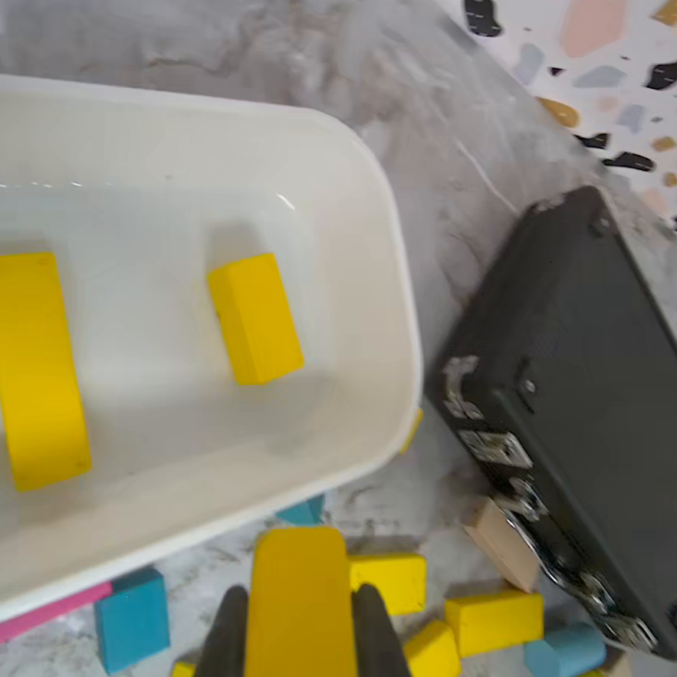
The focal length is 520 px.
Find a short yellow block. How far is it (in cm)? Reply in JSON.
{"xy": [248, 294], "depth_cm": 25.0}
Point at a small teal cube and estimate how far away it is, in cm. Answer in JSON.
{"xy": [131, 616], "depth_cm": 22.3}
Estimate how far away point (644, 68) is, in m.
0.454
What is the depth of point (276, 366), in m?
0.253
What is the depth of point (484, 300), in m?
0.365
